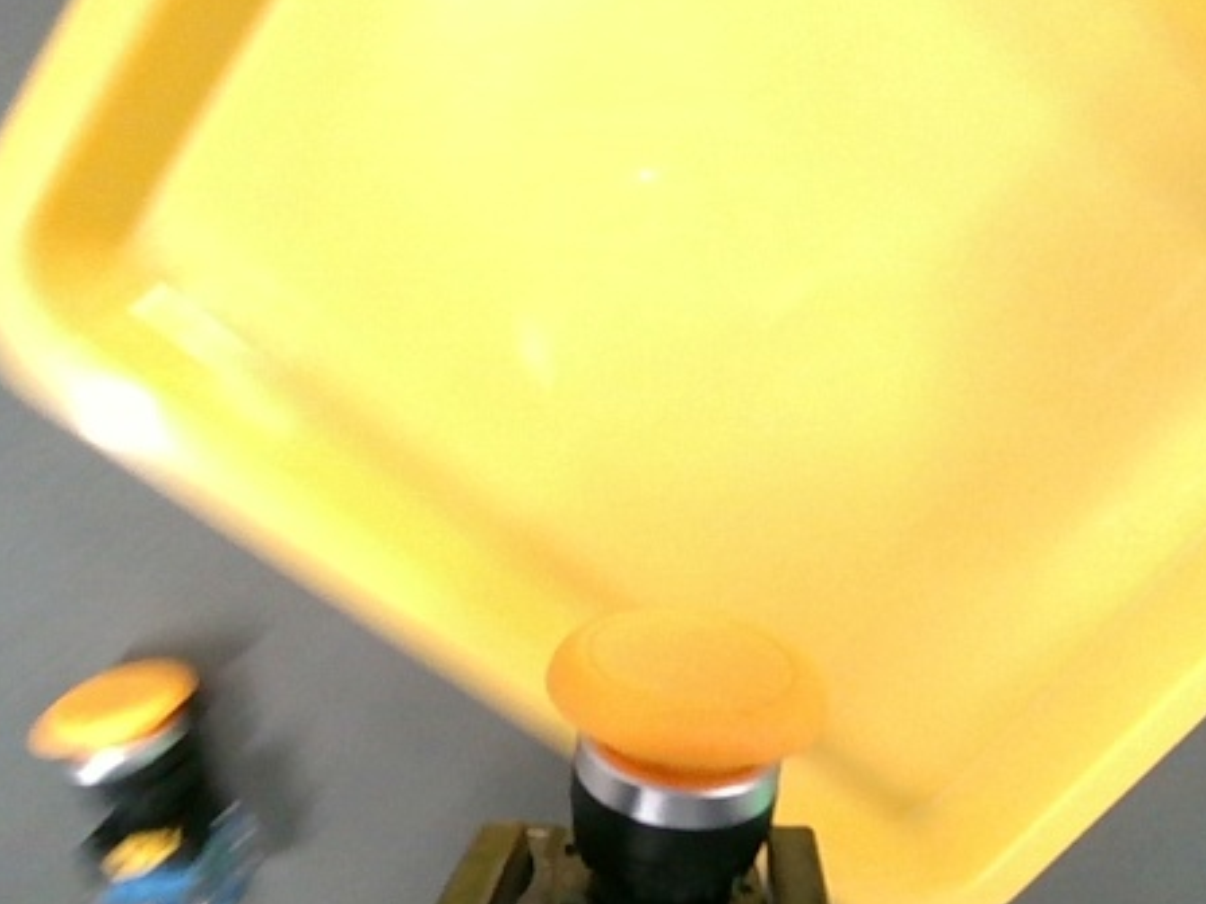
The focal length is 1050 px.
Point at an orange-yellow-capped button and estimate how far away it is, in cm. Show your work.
Position in the image: (679, 690)
Edges: (550, 692), (822, 692)
Size in the image = 822 - 550 = 272 px
True size ≈ 3.8 cm
Distance from the camera = focal length × true size / size in the image = 1050 × 3.8 / 272 = 14.7 cm
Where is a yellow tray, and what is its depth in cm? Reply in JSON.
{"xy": [981, 286], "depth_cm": 28.1}
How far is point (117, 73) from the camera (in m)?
0.233
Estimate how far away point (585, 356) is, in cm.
28.5
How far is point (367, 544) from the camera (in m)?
0.274
